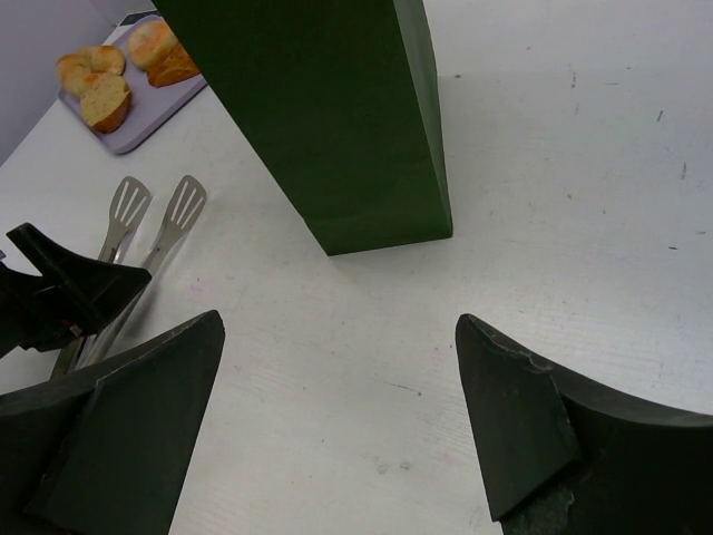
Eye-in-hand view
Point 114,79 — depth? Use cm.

~65.3 cm

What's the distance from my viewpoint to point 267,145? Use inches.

~10.9 in

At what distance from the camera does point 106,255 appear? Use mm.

~492 mm

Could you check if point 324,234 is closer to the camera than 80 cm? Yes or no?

yes

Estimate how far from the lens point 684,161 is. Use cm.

~32.6 cm

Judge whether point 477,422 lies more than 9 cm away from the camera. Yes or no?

yes

